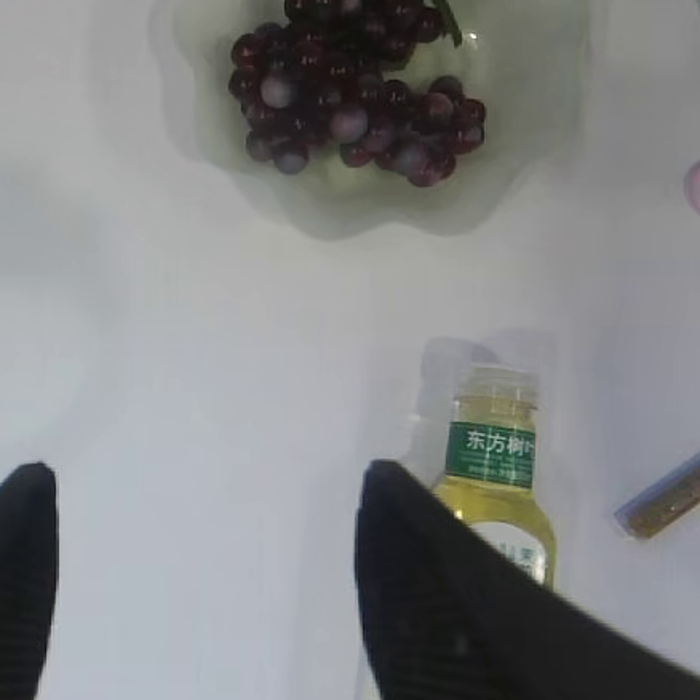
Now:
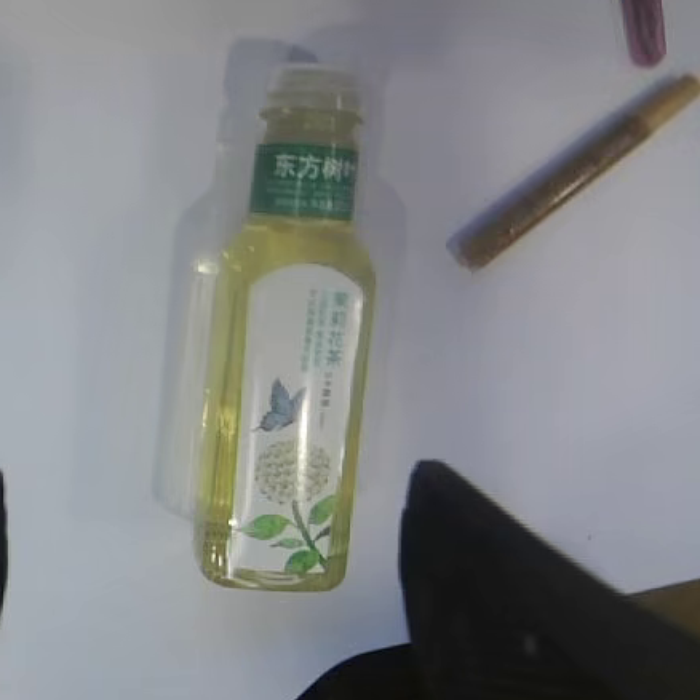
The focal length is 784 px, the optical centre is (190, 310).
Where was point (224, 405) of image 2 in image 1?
hidden
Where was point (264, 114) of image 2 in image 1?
[457, 399]
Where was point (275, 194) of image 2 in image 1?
[468, 462]
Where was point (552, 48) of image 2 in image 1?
[698, 360]
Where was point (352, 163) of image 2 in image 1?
[531, 442]
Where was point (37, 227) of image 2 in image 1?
[271, 469]
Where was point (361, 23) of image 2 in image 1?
[534, 332]
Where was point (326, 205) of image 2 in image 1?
[511, 474]
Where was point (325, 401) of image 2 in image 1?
hidden
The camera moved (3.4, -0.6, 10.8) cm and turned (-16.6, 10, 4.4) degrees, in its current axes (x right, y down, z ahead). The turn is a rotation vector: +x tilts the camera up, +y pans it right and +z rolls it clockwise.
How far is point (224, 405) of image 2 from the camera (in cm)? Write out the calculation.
Match in image 1: hidden, so can't triangulate
Depth: about 30.1 cm
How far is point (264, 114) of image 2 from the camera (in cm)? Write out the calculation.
Match in image 1: (457, 399)
Lens distortion: small
Without the rotation = (457, 399) rotated by (16.6, -10, -4.4) degrees = (310, 156)
Disparity in x = 310 - 264 = 46 px
Pixels from centre = 310 - 190 = 120 px
Depth = (focal length * move right - pixels from centre * move ahead) / disparity = (784 * 3.4 - 120 * 10.8) / 46 = (2665.6 - 1296) / 46 = 1369.6 / 46 = 29.8 cm
